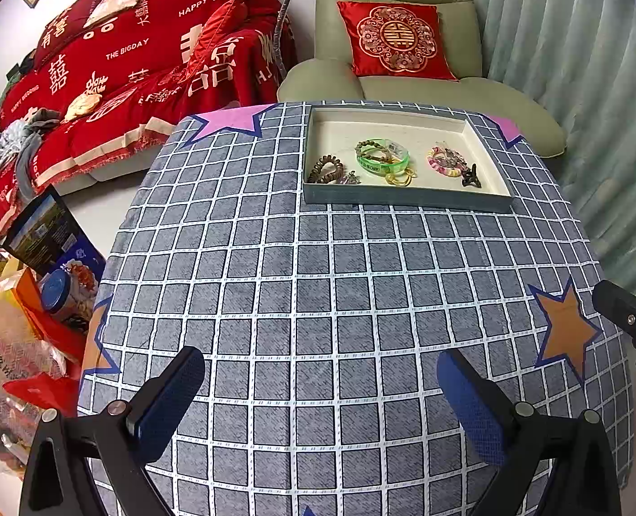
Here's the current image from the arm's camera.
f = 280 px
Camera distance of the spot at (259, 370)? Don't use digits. twenty-four centimetres
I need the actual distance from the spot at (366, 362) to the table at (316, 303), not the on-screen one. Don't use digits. eight centimetres
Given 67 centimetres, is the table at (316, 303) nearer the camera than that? yes
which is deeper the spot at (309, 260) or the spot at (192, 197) the spot at (192, 197)
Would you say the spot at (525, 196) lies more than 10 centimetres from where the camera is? yes
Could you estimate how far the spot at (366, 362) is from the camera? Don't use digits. twenty-four centimetres
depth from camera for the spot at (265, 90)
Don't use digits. seventy-eight centimetres
